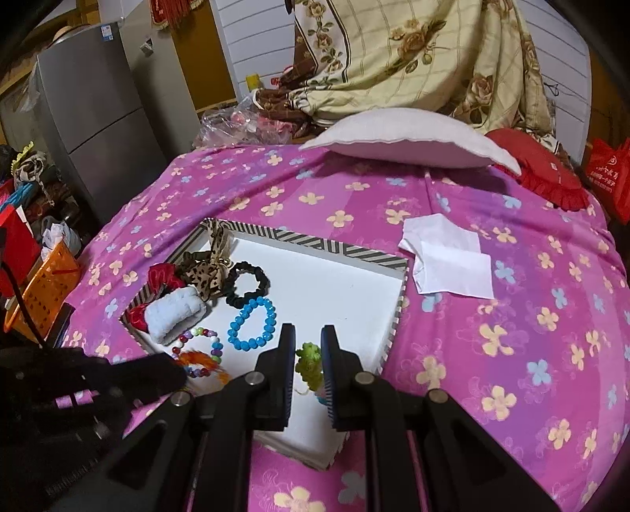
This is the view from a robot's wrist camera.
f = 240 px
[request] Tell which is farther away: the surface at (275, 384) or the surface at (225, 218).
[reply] The surface at (225, 218).
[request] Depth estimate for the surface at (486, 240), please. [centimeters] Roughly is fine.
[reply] 30 centimeters.
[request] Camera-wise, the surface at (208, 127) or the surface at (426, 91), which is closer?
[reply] The surface at (426, 91).
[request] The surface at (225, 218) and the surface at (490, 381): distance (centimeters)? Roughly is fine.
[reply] 49 centimeters.
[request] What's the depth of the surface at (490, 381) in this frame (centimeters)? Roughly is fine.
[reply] 18 centimeters.
